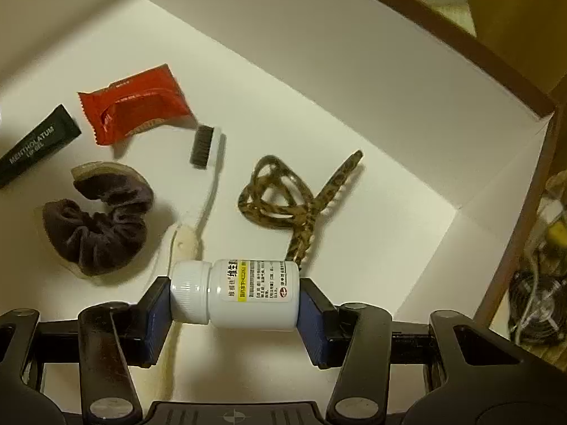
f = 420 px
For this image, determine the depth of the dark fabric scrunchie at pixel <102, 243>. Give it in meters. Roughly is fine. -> 0.21 m
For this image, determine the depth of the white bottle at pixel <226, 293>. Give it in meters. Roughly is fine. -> 0.13 m
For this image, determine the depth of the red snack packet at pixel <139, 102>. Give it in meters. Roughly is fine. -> 0.26 m
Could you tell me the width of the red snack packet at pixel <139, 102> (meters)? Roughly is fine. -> 0.04 m
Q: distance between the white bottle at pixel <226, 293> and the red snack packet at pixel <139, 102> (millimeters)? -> 166 mm
